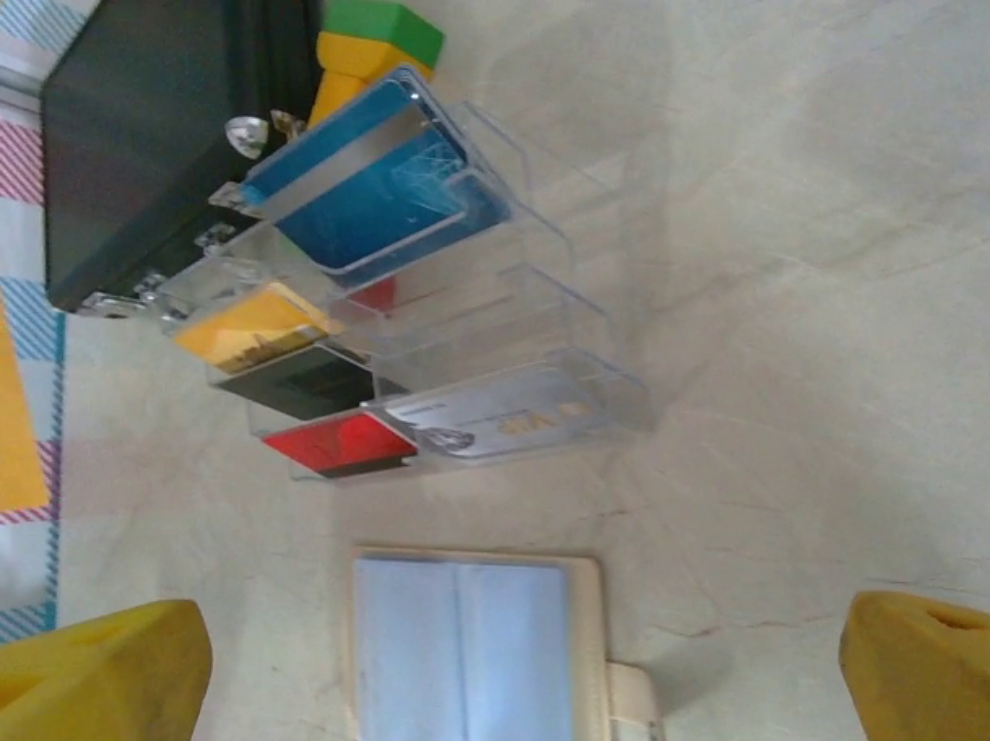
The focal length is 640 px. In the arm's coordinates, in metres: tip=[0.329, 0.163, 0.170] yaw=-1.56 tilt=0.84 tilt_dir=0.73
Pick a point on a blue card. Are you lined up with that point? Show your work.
Blue card: at (366, 181)
Spot straight below the gripper: (793, 540)
Gap right in the image ≈ -0.102 m
Gap up in the image ≈ 0.121 m
Image right, in the arm's axes = (cos(yaw), sin(yaw)) = (cos(-1.56), sin(-1.56)) = (0.011, -1.000)
Image up, in the arm's axes = (-sin(yaw), cos(yaw)) = (1.000, 0.011)
Move = gap right × image right + gap up × image up = -0.102 × (0.011, -1.000) + 0.121 × (1.000, 0.011) = (0.120, 0.103) m
Target = tip + move = (0.329, 0.163) + (0.120, 0.103) = (0.449, 0.266) m
Distance to move = √(0.120² + 0.103²) = 0.158 m
Lined up (within 0.02 m)? 0.158 ≥ 0.02, so no
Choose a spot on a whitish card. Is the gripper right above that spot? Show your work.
Whitish card: at (506, 420)
Spot straight below the gripper: (793, 540)
Gap right in the image ≈ -0.099 m
Gap up in the image ≈ 0.046 m
Image right, in the arm's axes = (cos(yaw), sin(yaw)) = (cos(-1.56), sin(-1.56)) = (0.011, -1.000)
Image up, in the arm's axes = (-sin(yaw), cos(yaw)) = (1.000, 0.011)
Move = gap right × image right + gap up × image up = -0.099 × (0.011, -1.000) + 0.046 × (1.000, 0.011) = (0.045, 0.100) m
Target = tip + move = (0.329, 0.163) + (0.045, 0.100) = (0.374, 0.263) m
Distance to move = √(0.045² + 0.100²) = 0.110 m
Lined up (within 0.02 m)? 0.110 ≥ 0.02, so no
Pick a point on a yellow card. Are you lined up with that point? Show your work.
Yellow card: at (262, 330)
Spot straight below the gripper: (793, 540)
Gap right in the image ≈ -0.193 m
Gap up in the image ≈ 0.088 m
Image right, in the arm's axes = (cos(yaw), sin(yaw)) = (cos(-1.56), sin(-1.56)) = (0.011, -1.000)
Image up, in the arm's axes = (-sin(yaw), cos(yaw)) = (1.000, 0.011)
Move = gap right × image right + gap up × image up = -0.193 × (0.011, -1.000) + 0.088 × (1.000, 0.011) = (0.086, 0.194) m
Target = tip + move = (0.329, 0.163) + (0.086, 0.194) = (0.415, 0.357) m
Distance to move = √(0.086² + 0.194²) = 0.212 m
Lined up (within 0.02 m)? 0.212 ≥ 0.02, so no
